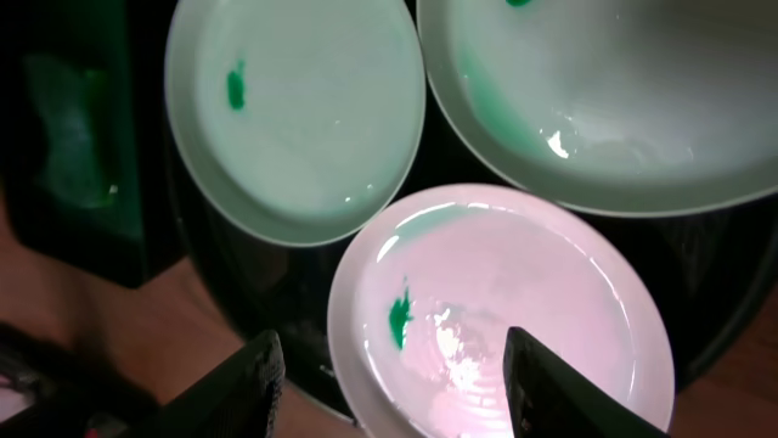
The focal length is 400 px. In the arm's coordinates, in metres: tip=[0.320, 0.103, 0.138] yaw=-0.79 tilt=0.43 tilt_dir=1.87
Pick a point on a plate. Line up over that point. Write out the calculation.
Plate: at (474, 262)
Spot straight below the gripper: (479, 229)
Offset right in the image ≈ -0.002 m
Offset up in the image ≈ -0.021 m
Image right, in the arm's axes = (cos(yaw), sin(yaw)) = (cos(-0.79), sin(-0.79)) = (0.704, -0.710)
Image up, in the arm's axes = (-sin(yaw), cos(yaw)) = (0.710, 0.704)
Move = offset right × image right + offset up × image up = -0.002 × (0.704, -0.710) + (-0.021) × (0.710, 0.704) = (-0.016, -0.013) m
Target = tip + move = (0.320, 0.103) + (-0.016, -0.013) = (0.304, 0.090) m
Distance to move = √((-0.016)² + (-0.013)²) = 0.021 m
Lined up to begin with (within 0.02 m)? 0.021 ≥ 0.02, so no
